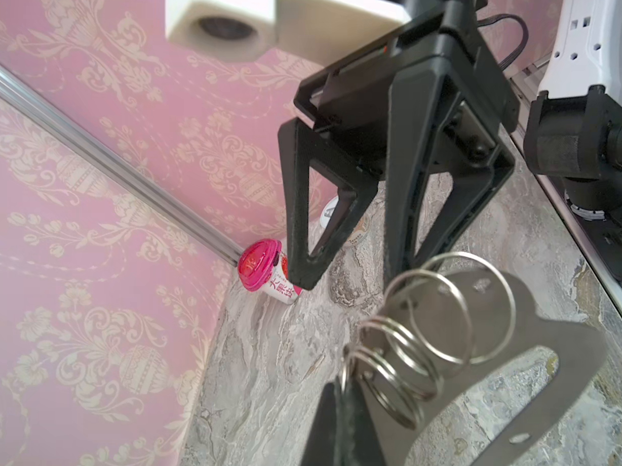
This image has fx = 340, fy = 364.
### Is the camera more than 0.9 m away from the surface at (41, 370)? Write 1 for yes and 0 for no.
0

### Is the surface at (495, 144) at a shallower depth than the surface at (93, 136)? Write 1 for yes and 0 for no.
1

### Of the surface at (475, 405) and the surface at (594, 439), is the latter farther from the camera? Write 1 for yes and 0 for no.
0

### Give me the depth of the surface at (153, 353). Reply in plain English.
0.73 m, roughly.

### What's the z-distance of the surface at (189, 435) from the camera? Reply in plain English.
The depth is 0.68 m.

